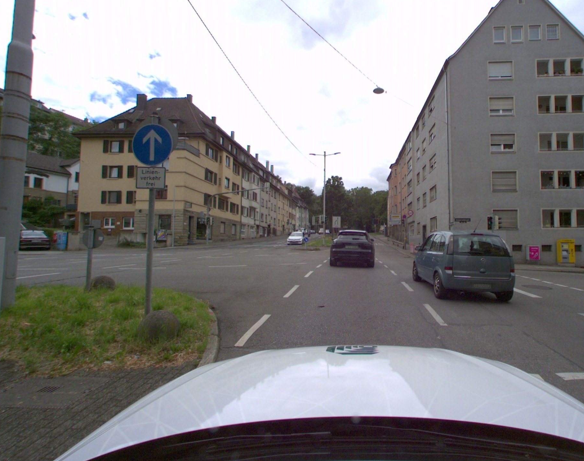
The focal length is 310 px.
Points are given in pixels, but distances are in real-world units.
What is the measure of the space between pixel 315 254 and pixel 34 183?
176ft

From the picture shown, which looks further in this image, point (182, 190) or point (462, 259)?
point (182, 190)

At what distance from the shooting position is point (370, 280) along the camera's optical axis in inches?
368

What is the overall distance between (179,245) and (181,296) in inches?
1178

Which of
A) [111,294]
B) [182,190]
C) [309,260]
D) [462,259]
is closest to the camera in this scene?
[462,259]

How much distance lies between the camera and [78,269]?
12.2m

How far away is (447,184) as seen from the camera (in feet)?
71.6

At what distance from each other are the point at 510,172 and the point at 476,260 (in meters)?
18.9

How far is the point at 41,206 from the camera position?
1940 inches

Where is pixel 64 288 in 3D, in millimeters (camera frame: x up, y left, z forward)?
(-1213, 4760, 7710)

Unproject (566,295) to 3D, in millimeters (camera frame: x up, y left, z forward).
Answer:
(-1646, -6883, 6814)

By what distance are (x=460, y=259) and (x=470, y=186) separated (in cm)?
1678

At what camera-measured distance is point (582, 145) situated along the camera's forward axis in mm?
19682

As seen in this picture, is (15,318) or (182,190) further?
(182,190)

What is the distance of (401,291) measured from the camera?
24.6ft

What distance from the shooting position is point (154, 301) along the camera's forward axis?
621cm

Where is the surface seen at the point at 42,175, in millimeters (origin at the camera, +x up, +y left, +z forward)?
(8039, 35749, 53136)

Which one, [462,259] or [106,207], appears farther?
[106,207]

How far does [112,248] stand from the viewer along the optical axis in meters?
32.4

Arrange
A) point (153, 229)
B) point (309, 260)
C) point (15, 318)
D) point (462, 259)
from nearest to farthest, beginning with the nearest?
point (15, 318) < point (462, 259) < point (309, 260) < point (153, 229)

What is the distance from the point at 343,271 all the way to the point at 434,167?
1934cm

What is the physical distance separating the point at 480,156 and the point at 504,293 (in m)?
17.8

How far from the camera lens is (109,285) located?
24.3 ft
